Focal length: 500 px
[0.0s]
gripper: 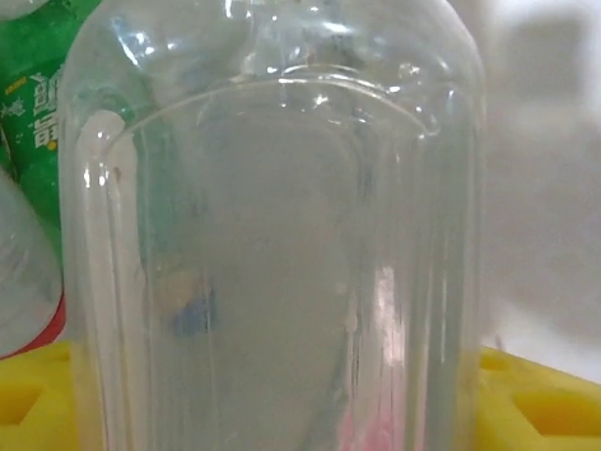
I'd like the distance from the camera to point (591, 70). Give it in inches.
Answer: about 14.0in
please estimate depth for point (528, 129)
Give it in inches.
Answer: about 15.3in
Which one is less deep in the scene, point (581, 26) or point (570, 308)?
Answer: point (581, 26)
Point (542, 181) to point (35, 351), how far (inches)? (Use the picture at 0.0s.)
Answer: about 15.9in
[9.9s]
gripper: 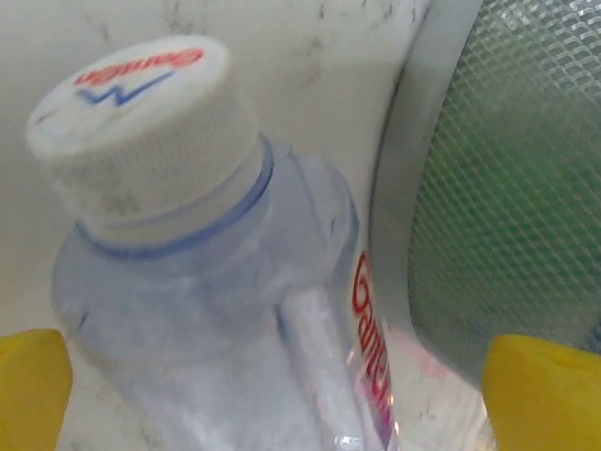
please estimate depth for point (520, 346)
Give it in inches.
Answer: about 3.4in
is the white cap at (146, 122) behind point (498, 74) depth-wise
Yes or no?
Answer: no
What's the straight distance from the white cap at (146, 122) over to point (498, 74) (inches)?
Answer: about 4.1in
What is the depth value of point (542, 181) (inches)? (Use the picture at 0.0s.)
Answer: about 15.9in
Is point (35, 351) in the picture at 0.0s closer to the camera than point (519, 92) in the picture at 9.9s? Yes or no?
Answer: yes
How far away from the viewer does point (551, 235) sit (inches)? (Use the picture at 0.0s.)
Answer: about 16.5in
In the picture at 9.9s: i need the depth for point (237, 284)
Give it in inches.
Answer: about 2.8in
